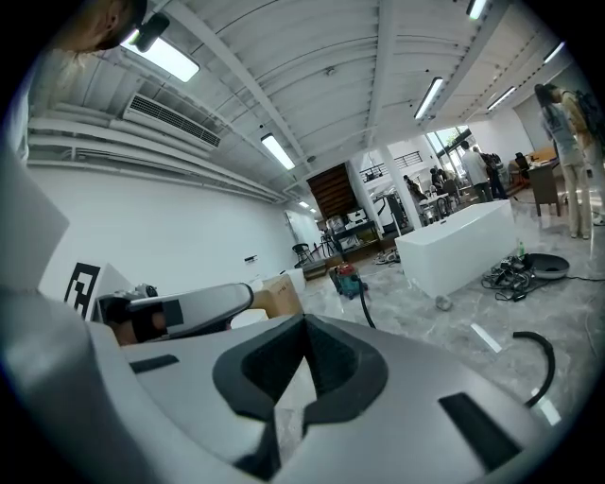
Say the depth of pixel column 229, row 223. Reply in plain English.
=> 2.55 metres from the camera.
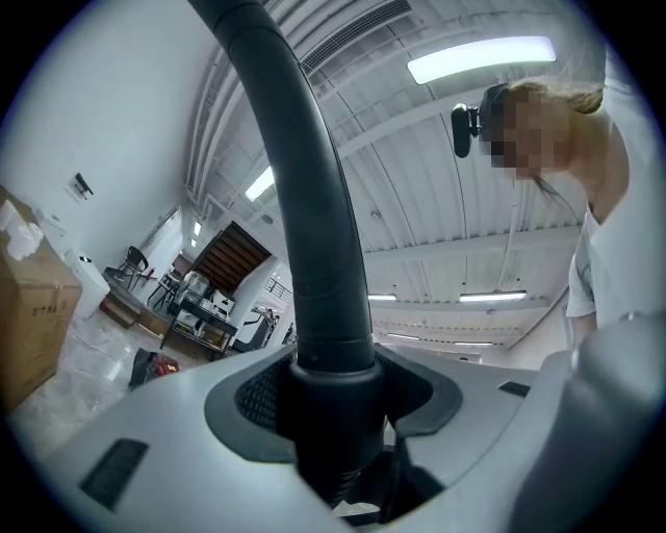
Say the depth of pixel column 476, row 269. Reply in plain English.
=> 2.09 metres from the camera.
